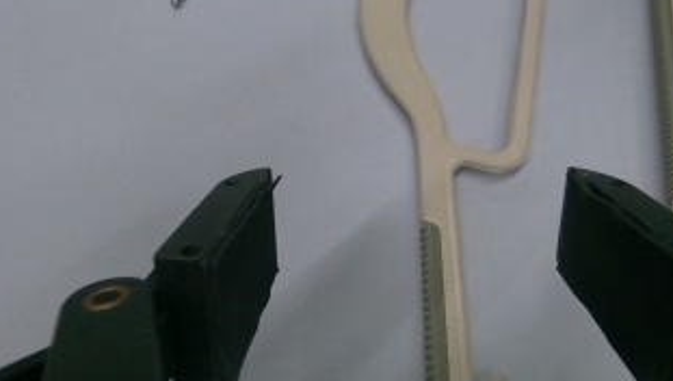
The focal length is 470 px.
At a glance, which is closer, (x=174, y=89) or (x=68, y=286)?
(x=68, y=286)

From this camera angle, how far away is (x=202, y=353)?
0.219 feet

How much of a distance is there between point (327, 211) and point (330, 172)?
1.4cm

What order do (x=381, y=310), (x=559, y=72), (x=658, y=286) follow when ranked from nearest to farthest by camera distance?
1. (x=658, y=286)
2. (x=381, y=310)
3. (x=559, y=72)

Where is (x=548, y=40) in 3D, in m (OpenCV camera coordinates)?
(0.082, -0.058, 0.174)

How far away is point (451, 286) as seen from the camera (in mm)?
130

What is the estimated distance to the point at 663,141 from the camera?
151 mm

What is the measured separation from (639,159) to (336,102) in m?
0.10

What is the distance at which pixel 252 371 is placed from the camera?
0.13m

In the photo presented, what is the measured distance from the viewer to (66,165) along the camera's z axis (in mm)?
156

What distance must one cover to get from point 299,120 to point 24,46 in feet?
0.36

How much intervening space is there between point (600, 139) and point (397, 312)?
9.2 centimetres

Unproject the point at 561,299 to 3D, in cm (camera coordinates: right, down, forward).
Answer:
(6.4, 3.1, 13.1)

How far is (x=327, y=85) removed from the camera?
6.61 inches

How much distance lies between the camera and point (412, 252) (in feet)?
0.46

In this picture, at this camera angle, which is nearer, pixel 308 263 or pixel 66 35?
pixel 308 263

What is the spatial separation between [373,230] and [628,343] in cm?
7.7

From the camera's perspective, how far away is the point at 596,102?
160 millimetres

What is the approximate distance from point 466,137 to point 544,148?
2.6 cm

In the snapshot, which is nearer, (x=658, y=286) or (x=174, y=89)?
(x=658, y=286)

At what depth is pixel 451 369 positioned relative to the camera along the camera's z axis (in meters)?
0.12

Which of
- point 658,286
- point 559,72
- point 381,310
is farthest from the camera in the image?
point 559,72

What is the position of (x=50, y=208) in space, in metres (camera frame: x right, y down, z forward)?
(-0.087, 0.006, 0.150)
